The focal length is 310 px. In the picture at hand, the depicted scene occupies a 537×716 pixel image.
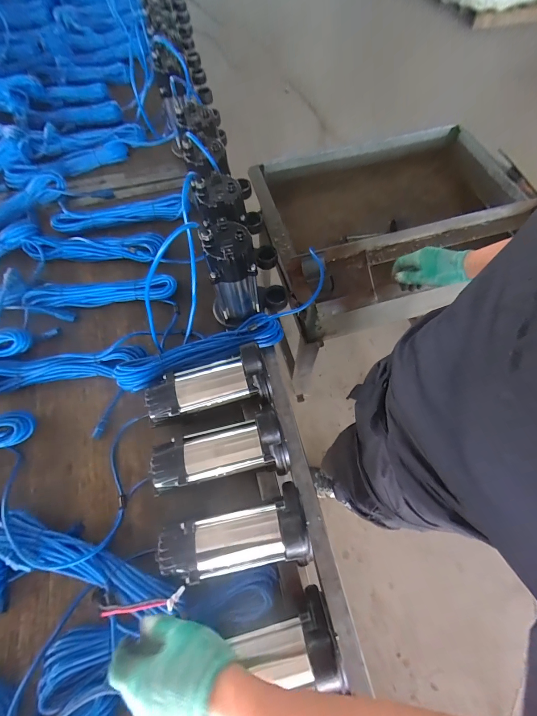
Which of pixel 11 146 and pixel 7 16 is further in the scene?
pixel 7 16

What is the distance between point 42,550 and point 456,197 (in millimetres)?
1359

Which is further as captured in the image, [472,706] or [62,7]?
[62,7]

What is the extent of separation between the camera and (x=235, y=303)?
665 millimetres

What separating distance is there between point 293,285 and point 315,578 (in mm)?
605

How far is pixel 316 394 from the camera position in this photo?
143.7 centimetres

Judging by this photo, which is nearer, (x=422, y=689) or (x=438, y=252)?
(x=438, y=252)

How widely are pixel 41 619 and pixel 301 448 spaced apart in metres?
0.521

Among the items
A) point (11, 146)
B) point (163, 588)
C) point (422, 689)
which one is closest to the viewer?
point (163, 588)

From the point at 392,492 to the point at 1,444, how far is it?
705 millimetres

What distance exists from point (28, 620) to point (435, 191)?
1.460m

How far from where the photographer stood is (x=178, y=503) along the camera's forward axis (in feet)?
1.933

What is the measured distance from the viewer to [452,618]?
110.1cm

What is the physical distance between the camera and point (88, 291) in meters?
0.734

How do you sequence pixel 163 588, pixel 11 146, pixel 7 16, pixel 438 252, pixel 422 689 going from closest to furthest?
pixel 163 588
pixel 438 252
pixel 11 146
pixel 422 689
pixel 7 16

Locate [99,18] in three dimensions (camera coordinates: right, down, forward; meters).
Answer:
(-0.715, -1.439, 1.304)

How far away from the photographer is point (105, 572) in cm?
47.3

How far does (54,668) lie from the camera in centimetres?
44.6

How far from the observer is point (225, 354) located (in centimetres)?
65.1

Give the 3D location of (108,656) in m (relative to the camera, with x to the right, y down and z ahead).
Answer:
(-0.236, 0.441, 0.453)

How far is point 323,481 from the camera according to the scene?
1253mm

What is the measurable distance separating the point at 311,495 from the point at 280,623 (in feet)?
0.621

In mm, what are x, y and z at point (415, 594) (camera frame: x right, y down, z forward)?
(547, 880, 1145)
